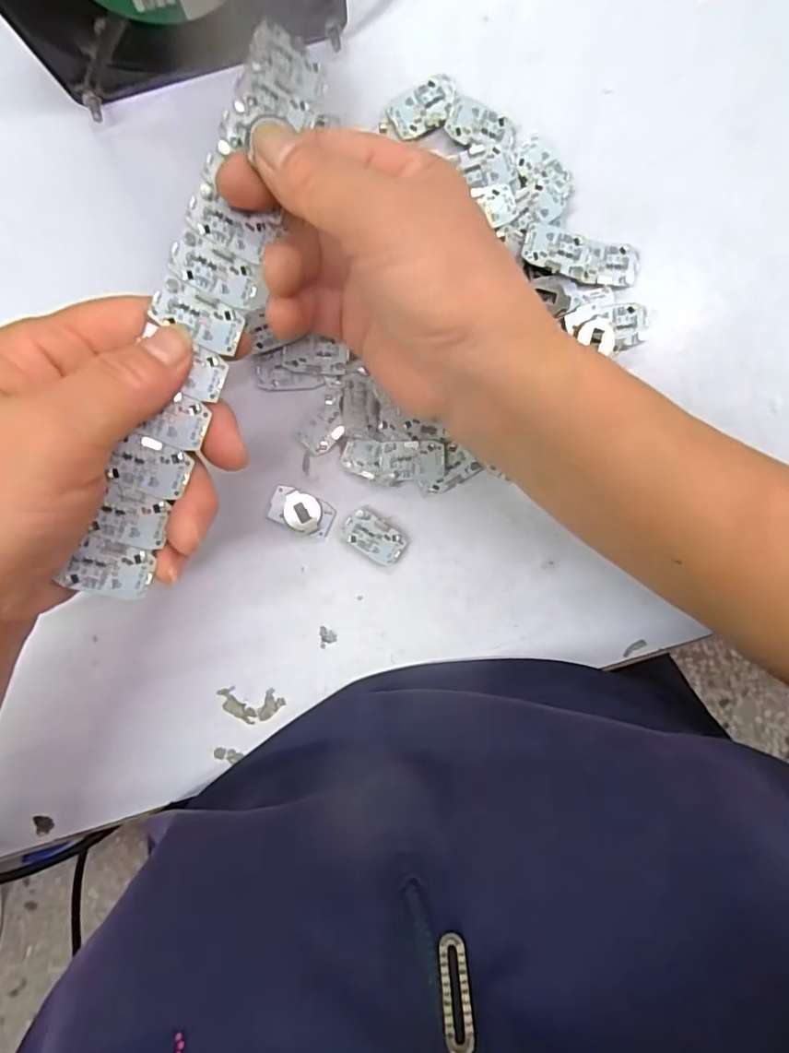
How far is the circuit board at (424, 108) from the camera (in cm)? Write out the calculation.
Edge pixels: (380, 130), (456, 85)
Real size ~ 3.8 cm
Size in pixels = sqrt((456 - 380)**2 + (130 - 85)**2) = 88 px
Focal length ~ 550 px
Distance from the camera = focal length * real size / size in pixels = 550 * 3.8 / 88 = 23.8 cm
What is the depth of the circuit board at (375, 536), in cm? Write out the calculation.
Edge pixels: (345, 518), (402, 556)
Real size ~ 3.3 cm
Size in pixels = sqrt((402 - 345)**2 + (556 - 518)**2) = 69 px
Distance from the camera = focal length * real size / size in pixels = 550 * 3.3 / 69 = 26.3 cm
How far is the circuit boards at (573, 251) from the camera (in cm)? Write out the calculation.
Edge pixels: (522, 243), (637, 274)
Real size ~ 5.2 cm
Size in pixels = sqrt((637 - 522)**2 + (274 - 243)**2) = 119 px
Distance from the camera = focal length * real size / size in pixels = 550 * 5.2 / 119 = 24.0 cm
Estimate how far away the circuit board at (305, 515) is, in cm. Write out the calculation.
Edge pixels: (271, 498), (331, 526)
Real size ~ 3.2 cm
Size in pixels = sqrt((331 - 271)**2 + (526 - 498)**2) = 66 px
Distance from the camera = focal length * real size / size in pixels = 550 * 3.2 / 66 = 26.7 cm
